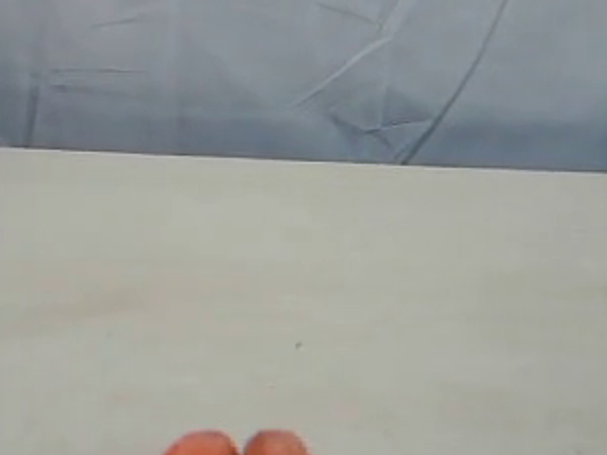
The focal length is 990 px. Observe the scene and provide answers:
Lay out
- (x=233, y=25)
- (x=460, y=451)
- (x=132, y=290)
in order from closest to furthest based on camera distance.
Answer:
(x=460, y=451), (x=132, y=290), (x=233, y=25)

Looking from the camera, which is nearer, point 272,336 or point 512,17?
point 272,336

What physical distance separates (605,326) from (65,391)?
0.926 feet

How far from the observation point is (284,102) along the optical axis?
0.745 meters

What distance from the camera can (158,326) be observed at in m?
0.493

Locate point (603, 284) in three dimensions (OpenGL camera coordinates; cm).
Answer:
(16.9, -3.2, -57.9)

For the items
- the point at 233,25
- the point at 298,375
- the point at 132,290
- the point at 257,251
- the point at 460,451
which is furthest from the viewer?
the point at 233,25

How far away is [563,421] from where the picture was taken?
0.459 metres

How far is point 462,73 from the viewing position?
2.447 feet

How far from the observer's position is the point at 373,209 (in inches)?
25.09

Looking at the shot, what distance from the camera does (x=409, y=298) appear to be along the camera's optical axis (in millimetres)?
544

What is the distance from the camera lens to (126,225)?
1.918ft

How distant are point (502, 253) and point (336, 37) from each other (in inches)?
8.62

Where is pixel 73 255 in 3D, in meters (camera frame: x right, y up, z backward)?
(-0.128, -0.016, -0.547)

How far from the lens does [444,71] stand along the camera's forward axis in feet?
2.441

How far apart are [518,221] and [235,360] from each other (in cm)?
24.7

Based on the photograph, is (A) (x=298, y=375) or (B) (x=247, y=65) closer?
(A) (x=298, y=375)

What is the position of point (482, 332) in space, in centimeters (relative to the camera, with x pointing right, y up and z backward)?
(9.2, -5.4, -52.0)

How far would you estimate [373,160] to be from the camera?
0.773 meters

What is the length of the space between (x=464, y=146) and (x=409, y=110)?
0.053 metres

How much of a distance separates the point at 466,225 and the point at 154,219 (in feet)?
0.635

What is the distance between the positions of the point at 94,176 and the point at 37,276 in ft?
0.436

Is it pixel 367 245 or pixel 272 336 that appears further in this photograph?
pixel 367 245
